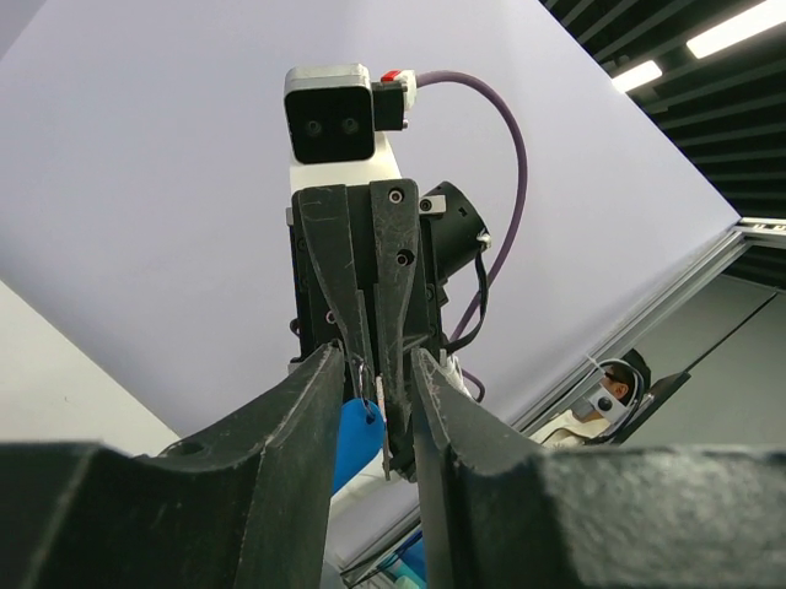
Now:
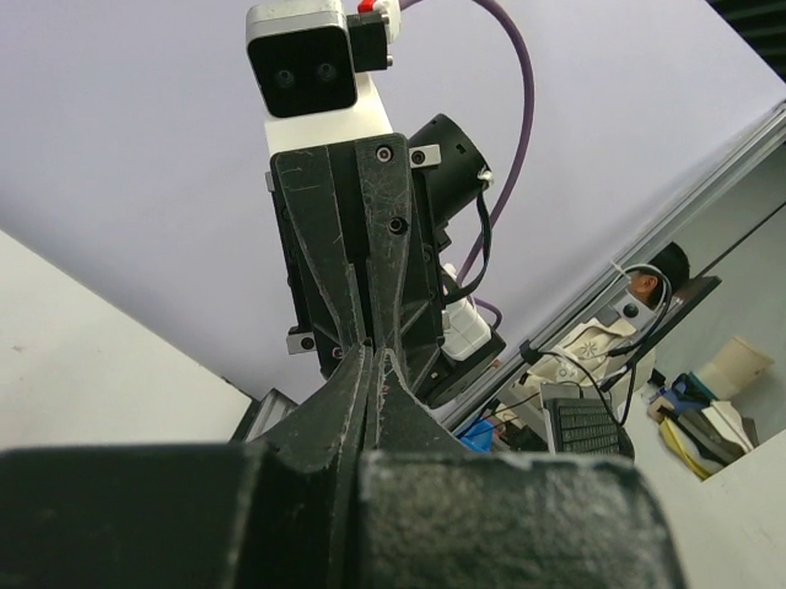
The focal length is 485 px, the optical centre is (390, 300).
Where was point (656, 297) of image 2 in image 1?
[627, 397]
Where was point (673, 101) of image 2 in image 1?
[641, 215]
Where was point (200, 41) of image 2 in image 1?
[223, 119]
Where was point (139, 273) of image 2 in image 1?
[121, 327]
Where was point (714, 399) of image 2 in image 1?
hidden
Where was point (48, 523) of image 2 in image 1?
on the gripper
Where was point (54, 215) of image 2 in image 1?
[47, 262]
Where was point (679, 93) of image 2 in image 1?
[646, 209]
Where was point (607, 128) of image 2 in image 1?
[584, 232]
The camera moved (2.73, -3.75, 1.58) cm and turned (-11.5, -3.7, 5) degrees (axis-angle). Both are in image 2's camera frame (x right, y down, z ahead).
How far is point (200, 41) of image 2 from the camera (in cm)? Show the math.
Same point in image 1: (223, 119)
Lens distortion: small
With the camera's turn undone = (223, 119) rotated by (11.5, 3.7, -5) degrees = (222, 19)
Disparity in x = 222 - 200 = 22 px
Pixels from centre = 222 - 390 = -168 px
Depth = (focal length * move right - pixels from centre * move ahead) / disparity = (485 * 2.73 - (-168) * 1.58) / 22 = (1324.05 - (-265.44)) / 22 = 1589.49 / 22 = 72.2 cm
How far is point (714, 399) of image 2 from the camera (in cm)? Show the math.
Same point in image 1: hidden, so can't triangulate
Estimated depth: about 258.7 cm
